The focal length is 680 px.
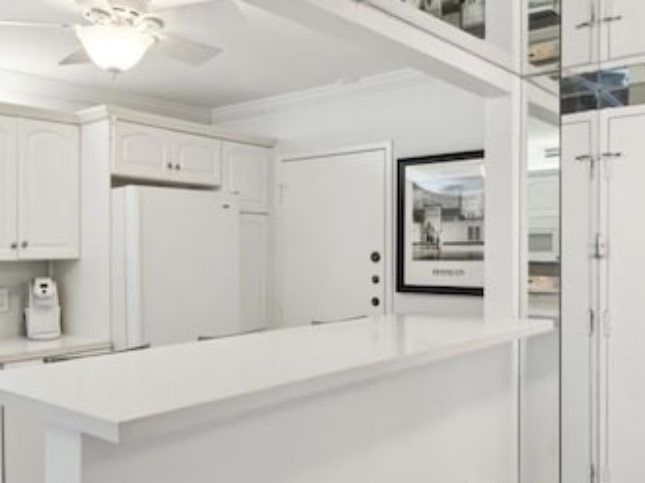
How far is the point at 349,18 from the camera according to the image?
1.93 m

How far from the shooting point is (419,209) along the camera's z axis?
395 centimetres

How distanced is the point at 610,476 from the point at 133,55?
9.16 ft

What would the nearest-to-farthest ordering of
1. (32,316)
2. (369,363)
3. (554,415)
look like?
(369,363), (554,415), (32,316)

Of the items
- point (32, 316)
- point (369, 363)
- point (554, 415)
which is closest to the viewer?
point (369, 363)

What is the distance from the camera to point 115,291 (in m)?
3.57

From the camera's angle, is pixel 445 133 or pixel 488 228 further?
pixel 445 133

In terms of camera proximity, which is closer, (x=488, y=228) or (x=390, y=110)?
(x=488, y=228)

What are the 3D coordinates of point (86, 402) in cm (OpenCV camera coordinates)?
(-46, 31, 126)

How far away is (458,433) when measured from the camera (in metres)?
2.51

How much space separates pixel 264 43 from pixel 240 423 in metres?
2.28

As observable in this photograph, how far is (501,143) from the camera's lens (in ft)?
9.59

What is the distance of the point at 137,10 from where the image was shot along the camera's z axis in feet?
8.04

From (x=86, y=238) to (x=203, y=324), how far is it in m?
0.83

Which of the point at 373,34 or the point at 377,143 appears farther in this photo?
the point at 377,143

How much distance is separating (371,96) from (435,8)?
1.89m

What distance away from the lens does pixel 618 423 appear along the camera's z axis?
10.6ft

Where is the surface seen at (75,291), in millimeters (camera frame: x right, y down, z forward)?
(-1424, 286, 3750)

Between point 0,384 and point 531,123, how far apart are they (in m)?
2.37

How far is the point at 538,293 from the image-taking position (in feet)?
9.72

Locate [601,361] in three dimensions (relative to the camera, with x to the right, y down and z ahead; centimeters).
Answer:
(126, 55, 325)

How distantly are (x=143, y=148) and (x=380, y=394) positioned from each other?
2290 millimetres

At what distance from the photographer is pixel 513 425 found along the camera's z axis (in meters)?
2.88
